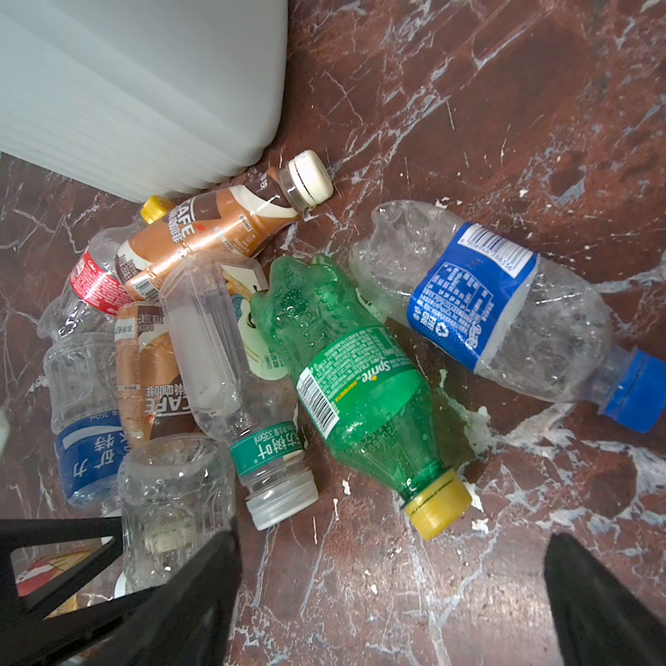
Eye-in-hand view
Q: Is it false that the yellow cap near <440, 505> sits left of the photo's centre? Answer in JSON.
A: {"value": "yes"}
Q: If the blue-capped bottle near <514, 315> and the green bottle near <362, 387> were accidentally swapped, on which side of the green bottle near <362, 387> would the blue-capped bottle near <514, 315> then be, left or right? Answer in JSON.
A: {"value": "left"}
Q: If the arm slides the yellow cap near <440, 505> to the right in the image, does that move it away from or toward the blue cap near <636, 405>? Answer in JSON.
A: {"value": "toward"}
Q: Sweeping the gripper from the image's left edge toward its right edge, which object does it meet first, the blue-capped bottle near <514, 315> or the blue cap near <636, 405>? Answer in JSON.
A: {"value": "the blue-capped bottle"}
